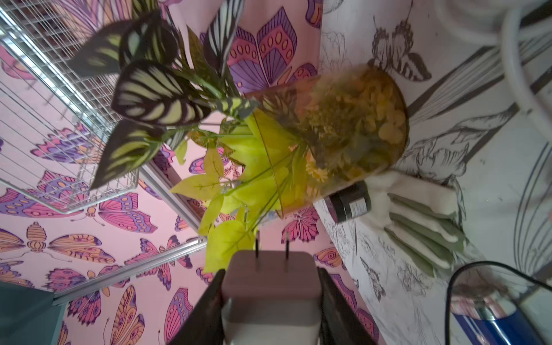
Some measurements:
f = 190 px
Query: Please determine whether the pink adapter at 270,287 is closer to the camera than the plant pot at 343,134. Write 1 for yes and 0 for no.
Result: 1
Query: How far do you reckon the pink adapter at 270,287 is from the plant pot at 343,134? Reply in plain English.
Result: approx 0.181 metres
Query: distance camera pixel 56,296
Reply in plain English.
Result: 0.673 metres or so.
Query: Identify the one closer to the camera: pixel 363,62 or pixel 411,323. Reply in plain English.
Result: It's pixel 363,62.
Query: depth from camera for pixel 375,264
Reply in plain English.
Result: It's roughly 0.393 metres from the lens.
